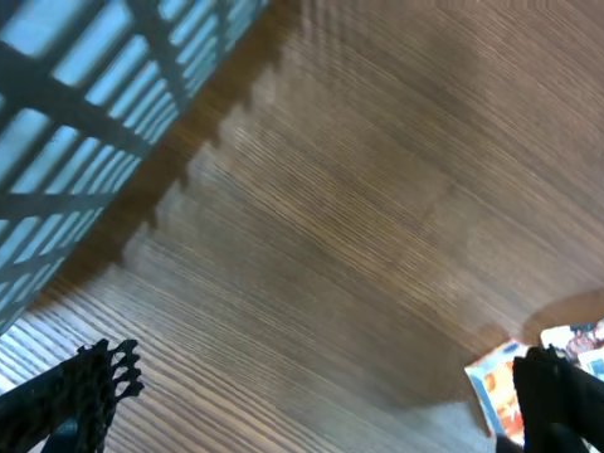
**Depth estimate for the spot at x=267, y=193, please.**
The depth is 30.5 centimetres.

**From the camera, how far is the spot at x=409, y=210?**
Approximately 31.8 centimetres.

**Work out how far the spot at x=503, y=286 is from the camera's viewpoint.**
It's roughly 32.9 centimetres from the lens.

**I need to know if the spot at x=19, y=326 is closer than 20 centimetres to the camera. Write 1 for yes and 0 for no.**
0

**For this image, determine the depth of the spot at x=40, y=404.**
That's 7.2 centimetres.

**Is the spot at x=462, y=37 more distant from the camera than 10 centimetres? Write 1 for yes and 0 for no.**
1

